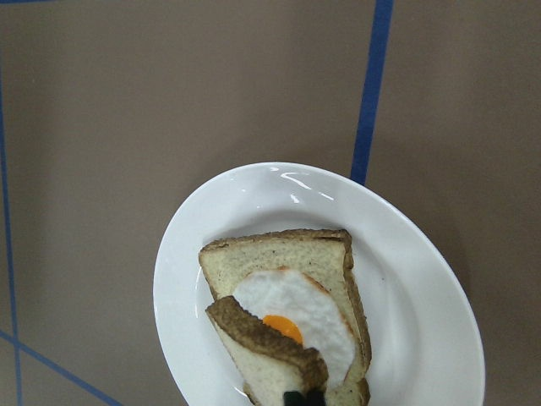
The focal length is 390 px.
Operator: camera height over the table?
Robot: The camera is at 9.4 in.
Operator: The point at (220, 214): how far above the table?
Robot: Its height is 0.9 in.
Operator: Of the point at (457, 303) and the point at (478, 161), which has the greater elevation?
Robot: It's the point at (457, 303).
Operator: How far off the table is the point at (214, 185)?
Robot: Its height is 1.3 in.
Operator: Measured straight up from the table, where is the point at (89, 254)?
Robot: Its height is 0.0 in.
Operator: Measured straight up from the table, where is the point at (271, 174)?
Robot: Its height is 1.2 in.
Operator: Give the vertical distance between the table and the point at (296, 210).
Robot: It's 0.8 in up.
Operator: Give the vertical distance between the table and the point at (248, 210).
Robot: It's 0.8 in up.
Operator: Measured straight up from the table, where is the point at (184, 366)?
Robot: Its height is 1.1 in.
